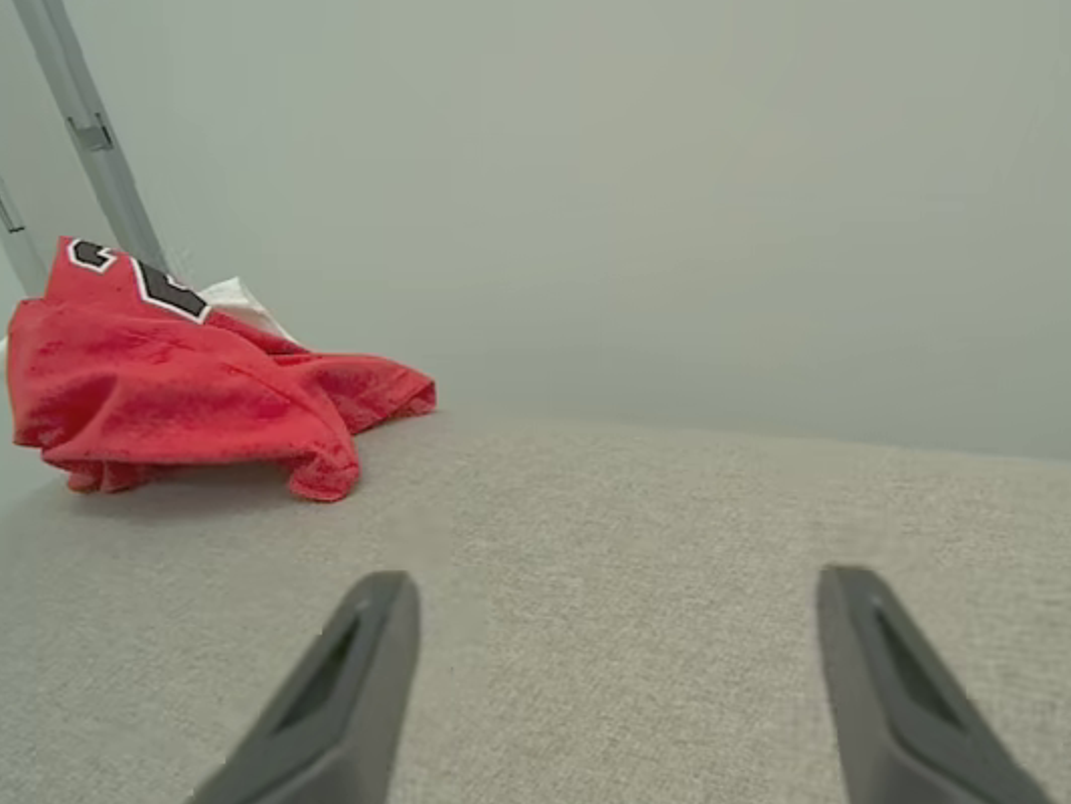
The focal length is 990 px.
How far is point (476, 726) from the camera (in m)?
0.308
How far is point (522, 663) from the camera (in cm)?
32.8
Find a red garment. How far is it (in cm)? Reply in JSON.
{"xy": [154, 383], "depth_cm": 44.7}
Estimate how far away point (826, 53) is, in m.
0.621
